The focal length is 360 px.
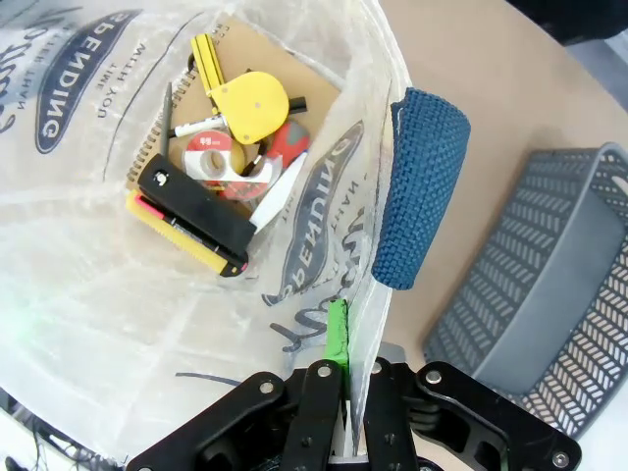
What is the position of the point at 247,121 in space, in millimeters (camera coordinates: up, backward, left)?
(100, -277, 55)

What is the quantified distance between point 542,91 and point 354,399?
1.302 feet

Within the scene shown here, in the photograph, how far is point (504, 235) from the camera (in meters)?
0.33

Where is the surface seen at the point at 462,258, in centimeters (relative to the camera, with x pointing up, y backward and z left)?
(-1.8, -37.3, -16.4)

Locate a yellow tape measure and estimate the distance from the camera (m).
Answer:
[250,106], 0.274 m

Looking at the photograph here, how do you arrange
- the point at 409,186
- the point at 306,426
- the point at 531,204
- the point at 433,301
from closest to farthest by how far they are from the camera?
the point at 306,426, the point at 409,186, the point at 531,204, the point at 433,301

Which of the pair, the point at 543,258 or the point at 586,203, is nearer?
the point at 543,258

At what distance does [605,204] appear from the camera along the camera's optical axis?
13.73 inches

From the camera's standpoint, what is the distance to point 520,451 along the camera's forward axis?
2.55 inches

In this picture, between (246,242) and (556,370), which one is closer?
(246,242)

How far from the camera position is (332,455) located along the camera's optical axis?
80 millimetres

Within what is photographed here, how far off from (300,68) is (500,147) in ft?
0.74

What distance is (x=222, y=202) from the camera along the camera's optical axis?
0.31 m

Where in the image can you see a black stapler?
(196, 211)

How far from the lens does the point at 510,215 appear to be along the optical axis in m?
0.34

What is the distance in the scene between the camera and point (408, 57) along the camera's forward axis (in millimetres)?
319

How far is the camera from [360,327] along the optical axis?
0.12 m

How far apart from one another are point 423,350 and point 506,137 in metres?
0.26
